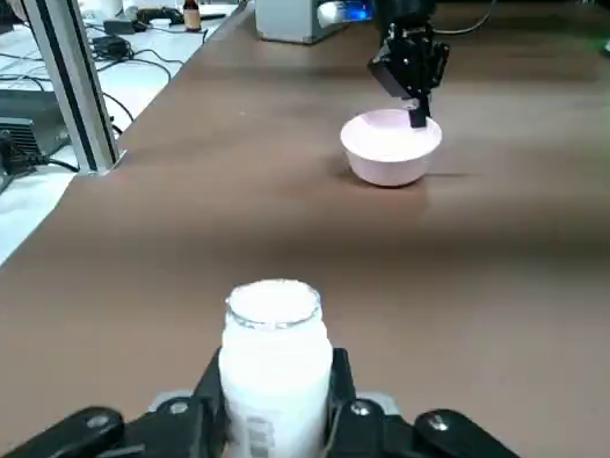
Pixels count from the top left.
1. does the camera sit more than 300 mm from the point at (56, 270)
yep
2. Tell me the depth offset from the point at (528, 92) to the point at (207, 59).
205 mm
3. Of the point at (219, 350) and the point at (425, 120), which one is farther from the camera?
the point at (425, 120)
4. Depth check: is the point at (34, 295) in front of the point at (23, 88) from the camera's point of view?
yep
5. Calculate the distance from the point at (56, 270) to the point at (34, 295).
34 mm
